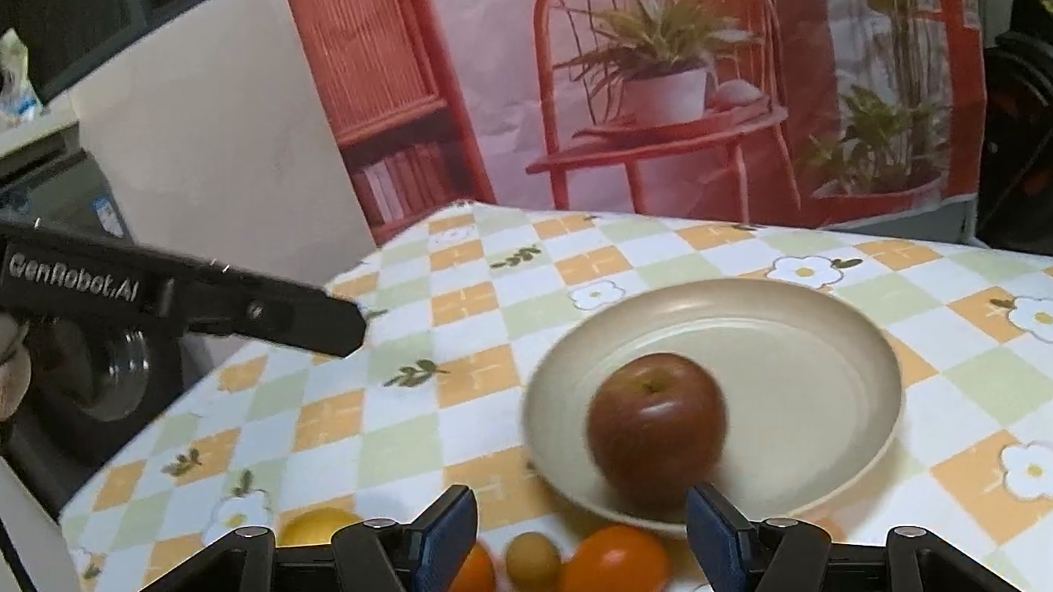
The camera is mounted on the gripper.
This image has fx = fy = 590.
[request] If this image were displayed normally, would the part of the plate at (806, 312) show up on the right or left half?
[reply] Right.
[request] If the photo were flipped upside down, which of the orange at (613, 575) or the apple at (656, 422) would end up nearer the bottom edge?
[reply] The apple.
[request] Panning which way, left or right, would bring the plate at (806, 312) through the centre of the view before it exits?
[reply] Right.
